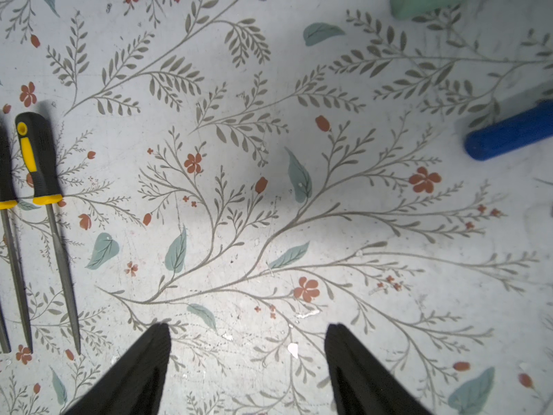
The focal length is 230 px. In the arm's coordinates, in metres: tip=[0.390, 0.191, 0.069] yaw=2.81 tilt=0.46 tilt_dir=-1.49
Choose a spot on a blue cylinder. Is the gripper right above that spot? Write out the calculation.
Blue cylinder: pixel (520, 129)
Where the gripper would land: (269, 280)
Offset right in the picture ~ 0.123 m
Offset up in the picture ~ 0.085 m
Picture right, in the arm's axes = (cos(yaw), sin(yaw)) = (cos(2.81), sin(2.81)) = (-0.946, 0.326)
Picture up, in the arm's axes = (-sin(yaw), cos(yaw)) = (-0.326, -0.946)
Move = offset right * picture right + offset up * picture up = 0.123 * (-0.946, 0.326) + 0.085 * (-0.326, -0.946) = (-0.144, -0.040) m
New position = tip + move = (0.390, 0.191) + (-0.144, -0.040) = (0.246, 0.151) m
Length of the move = sqrt((-0.144)**2 + (-0.040)**2) = 0.149 m
Lined up (within 0.02 m)? 0.149 >= 0.02, so no
